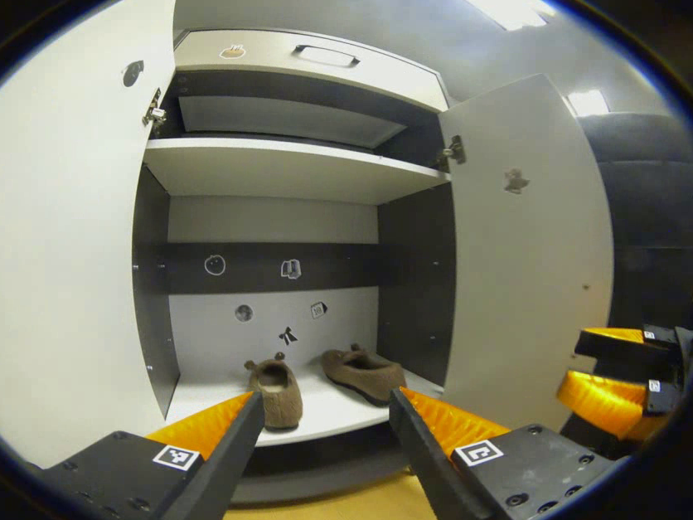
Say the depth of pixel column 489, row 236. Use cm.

~35.3 cm

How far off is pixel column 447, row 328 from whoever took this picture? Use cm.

~43.9 cm

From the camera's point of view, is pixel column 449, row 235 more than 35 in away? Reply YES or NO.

NO

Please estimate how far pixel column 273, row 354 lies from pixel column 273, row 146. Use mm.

~496 mm

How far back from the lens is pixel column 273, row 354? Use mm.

~562 mm

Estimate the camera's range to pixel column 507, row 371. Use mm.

~297 mm

